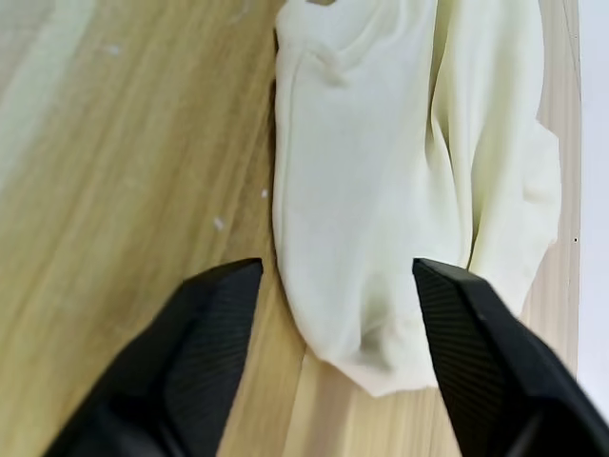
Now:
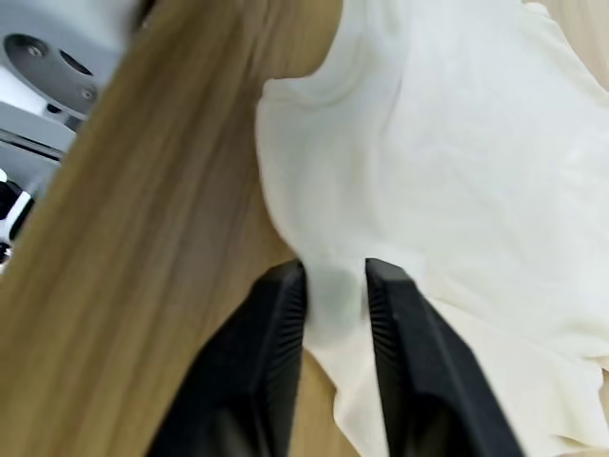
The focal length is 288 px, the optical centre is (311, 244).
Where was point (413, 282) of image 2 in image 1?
on the gripper
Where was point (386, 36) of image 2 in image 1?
out of view
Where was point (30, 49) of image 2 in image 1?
out of view
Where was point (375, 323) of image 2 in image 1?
on the gripper
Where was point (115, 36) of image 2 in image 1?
out of view
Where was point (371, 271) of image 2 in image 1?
on the gripper
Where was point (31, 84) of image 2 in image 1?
out of view
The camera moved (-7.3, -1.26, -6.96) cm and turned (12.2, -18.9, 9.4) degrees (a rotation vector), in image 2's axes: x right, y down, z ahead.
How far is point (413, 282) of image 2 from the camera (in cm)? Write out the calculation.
In image 1: it moves with the camera, so can't triangulate
Depth ≈ 7.7 cm
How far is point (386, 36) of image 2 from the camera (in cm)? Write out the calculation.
In image 1: out of view, so can't triangulate
Depth ≈ 17.8 cm
